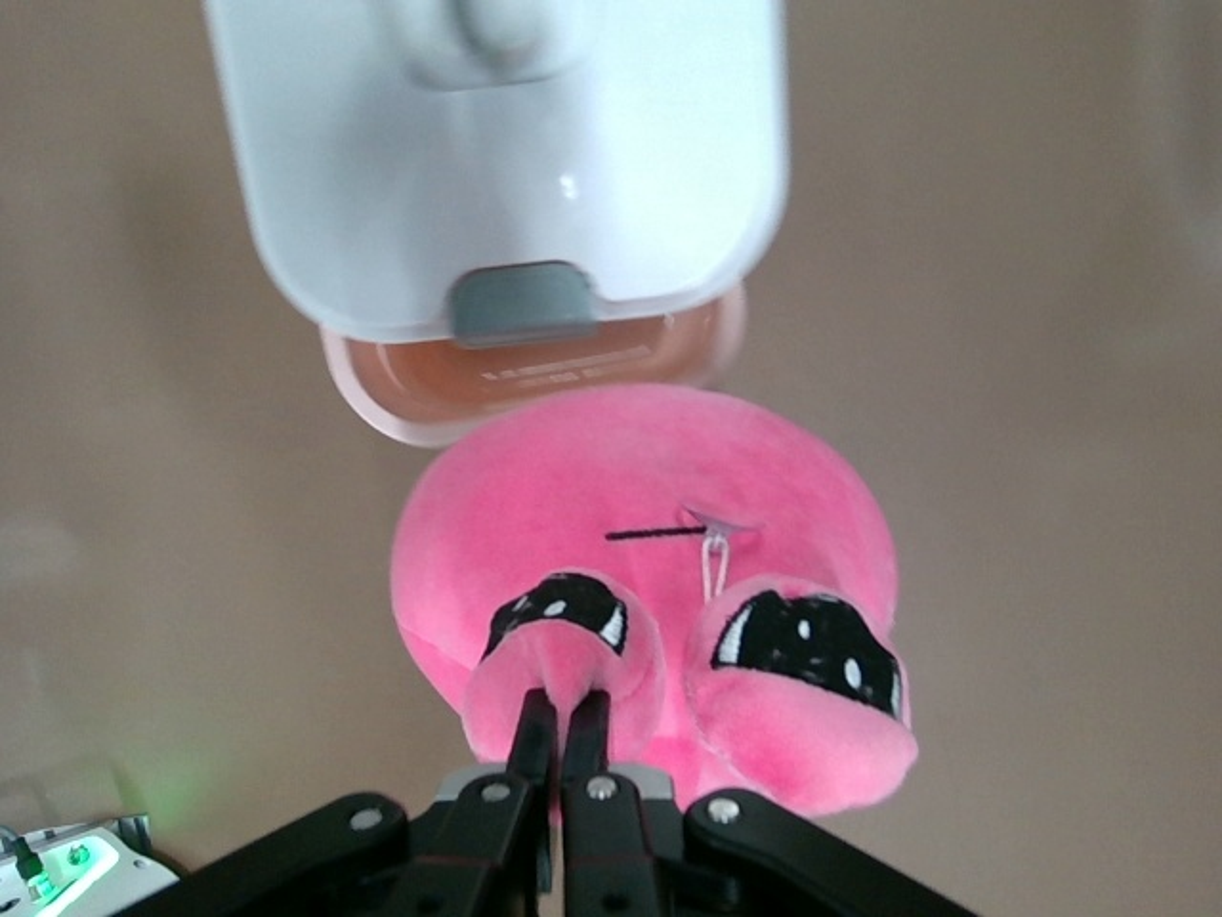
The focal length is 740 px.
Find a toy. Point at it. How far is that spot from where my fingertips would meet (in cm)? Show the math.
Where the fingertips would meet: pixel (567, 730), depth: about 16.4 cm
Toy: pixel (659, 545), depth: about 20.4 cm
Ahead = object depth - fingertip depth = 20.4 - 16.4 = 4.0 cm
Right of the fingertips: about 2.3 cm
Down from the fingertips: about -3.7 cm
Distance = sqrt(ahead^2 + right^2 + down^2) = sqrt(4.0^2 + 2.3^2 + (-3.7)^2) = 5.9 cm
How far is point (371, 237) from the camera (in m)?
0.305
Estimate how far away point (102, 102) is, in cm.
53.2
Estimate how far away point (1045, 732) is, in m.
0.578
